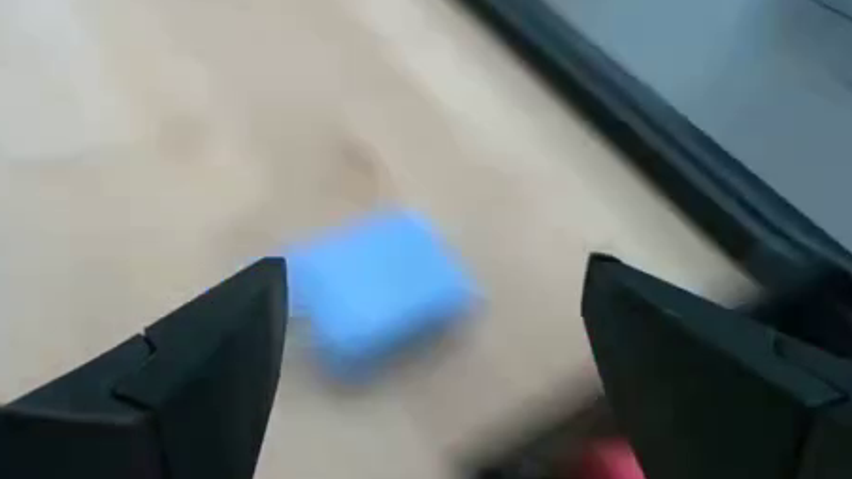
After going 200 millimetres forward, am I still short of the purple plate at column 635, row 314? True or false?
no purple plate in view

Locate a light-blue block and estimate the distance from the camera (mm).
column 376, row 287, 202 millimetres

